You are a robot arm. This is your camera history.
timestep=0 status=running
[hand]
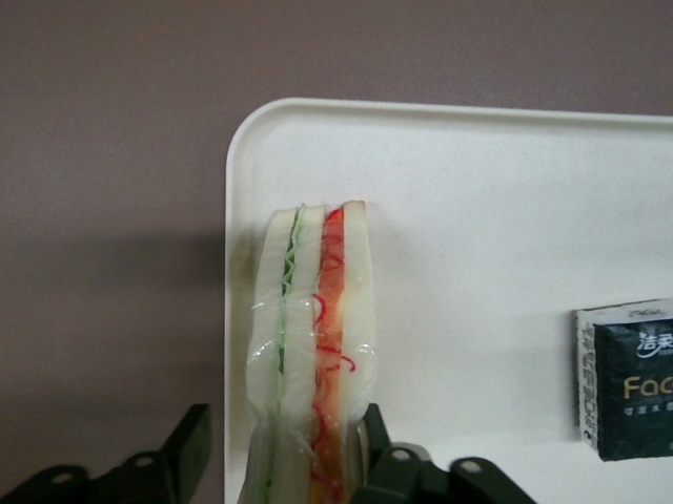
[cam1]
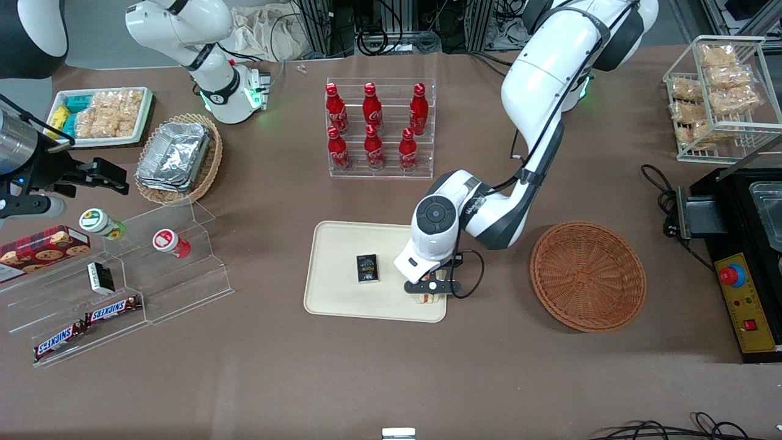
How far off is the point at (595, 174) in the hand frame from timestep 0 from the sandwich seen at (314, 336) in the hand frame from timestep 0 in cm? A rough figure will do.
Approx. 18 centimeters.
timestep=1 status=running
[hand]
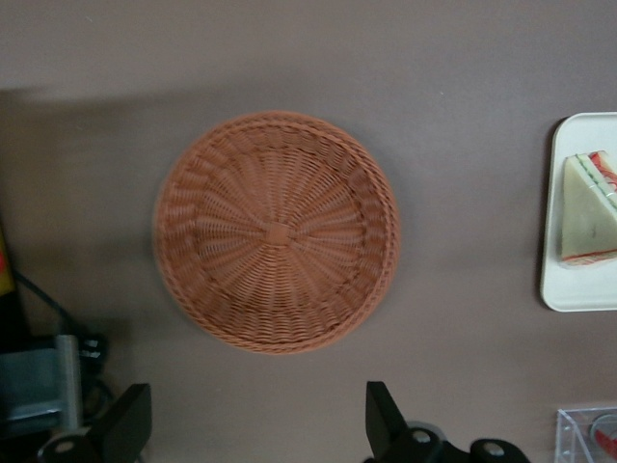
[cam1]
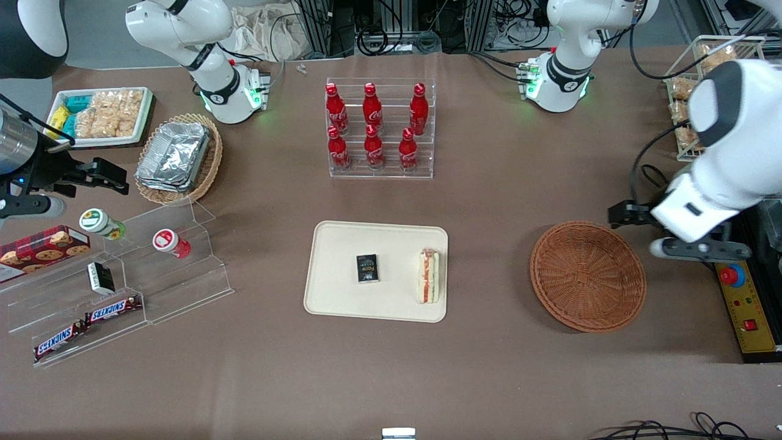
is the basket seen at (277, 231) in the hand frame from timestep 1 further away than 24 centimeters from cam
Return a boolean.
True
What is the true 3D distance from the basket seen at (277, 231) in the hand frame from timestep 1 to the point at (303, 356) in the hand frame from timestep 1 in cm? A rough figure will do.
Approx. 18 centimeters.
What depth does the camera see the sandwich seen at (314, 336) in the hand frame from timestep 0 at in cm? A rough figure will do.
Approx. 14 centimeters.
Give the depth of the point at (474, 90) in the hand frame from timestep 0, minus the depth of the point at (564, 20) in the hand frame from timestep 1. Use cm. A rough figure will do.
-25 centimeters.
